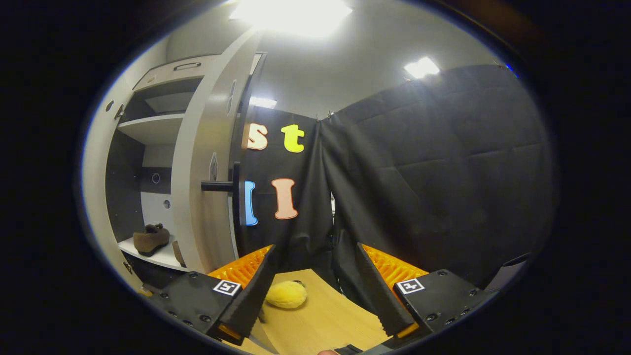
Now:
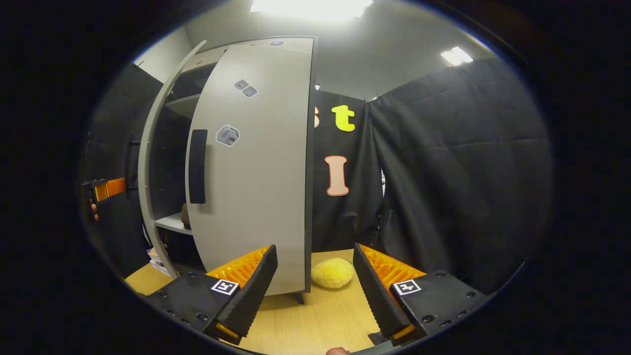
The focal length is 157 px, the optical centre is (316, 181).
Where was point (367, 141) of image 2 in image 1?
[316, 162]
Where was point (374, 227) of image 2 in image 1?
[326, 247]
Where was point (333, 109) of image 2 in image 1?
[283, 129]
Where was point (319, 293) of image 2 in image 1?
[277, 313]
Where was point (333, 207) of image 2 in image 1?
[282, 230]
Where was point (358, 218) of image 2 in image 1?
[309, 239]
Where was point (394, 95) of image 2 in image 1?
[345, 114]
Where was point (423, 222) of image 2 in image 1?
[374, 242]
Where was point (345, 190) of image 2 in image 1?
[293, 213]
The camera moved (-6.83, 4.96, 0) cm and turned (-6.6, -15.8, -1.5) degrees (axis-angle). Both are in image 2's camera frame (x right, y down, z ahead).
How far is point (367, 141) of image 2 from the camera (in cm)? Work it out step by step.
In image 1: (316, 162)
Lens distortion: too large to triangulate
Estimated depth ≈ 116.8 cm
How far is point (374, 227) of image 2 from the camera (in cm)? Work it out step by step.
In image 1: (326, 247)
Lens distortion: too large to triangulate
Estimated depth ≈ 110.0 cm
